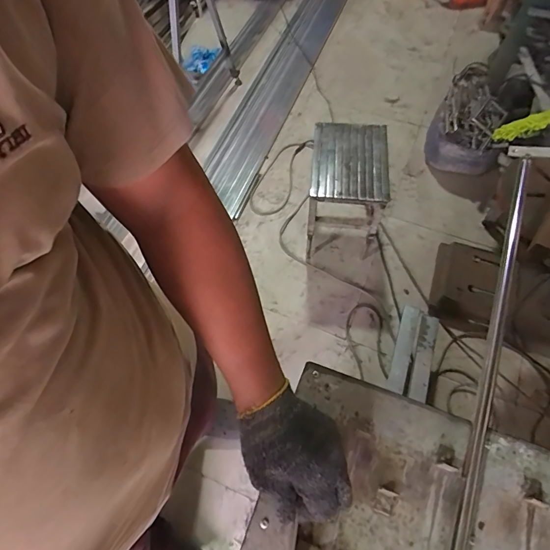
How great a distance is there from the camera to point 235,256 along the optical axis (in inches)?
15.74

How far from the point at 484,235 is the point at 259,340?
1443 millimetres

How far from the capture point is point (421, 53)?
1.931m

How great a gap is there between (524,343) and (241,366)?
1261 millimetres

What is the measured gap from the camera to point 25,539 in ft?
0.746

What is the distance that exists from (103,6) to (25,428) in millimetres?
249

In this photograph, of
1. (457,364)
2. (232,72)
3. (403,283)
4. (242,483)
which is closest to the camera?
(242,483)

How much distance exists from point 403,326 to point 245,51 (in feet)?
6.016

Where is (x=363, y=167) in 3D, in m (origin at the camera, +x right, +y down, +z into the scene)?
(0.297, -0.359, 1.311)

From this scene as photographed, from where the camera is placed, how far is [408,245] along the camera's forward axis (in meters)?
1.644

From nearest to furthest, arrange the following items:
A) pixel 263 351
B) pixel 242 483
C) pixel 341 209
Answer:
pixel 263 351, pixel 242 483, pixel 341 209

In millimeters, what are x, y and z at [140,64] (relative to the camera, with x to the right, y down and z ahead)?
(-92, -143, 266)

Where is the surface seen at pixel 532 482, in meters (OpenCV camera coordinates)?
(0.293, 0.236, 0.445)

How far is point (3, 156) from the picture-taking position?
0.174m

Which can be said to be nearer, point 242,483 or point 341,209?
point 242,483

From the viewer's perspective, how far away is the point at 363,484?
17.66 inches

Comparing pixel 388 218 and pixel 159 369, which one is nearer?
pixel 159 369

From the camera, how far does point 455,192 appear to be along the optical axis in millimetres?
1651

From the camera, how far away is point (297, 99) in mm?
2038

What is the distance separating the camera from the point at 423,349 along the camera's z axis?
120.1cm

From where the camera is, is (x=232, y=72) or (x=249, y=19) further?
(x=249, y=19)

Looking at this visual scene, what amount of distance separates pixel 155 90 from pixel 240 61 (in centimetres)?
218.6

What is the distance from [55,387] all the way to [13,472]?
0.048m
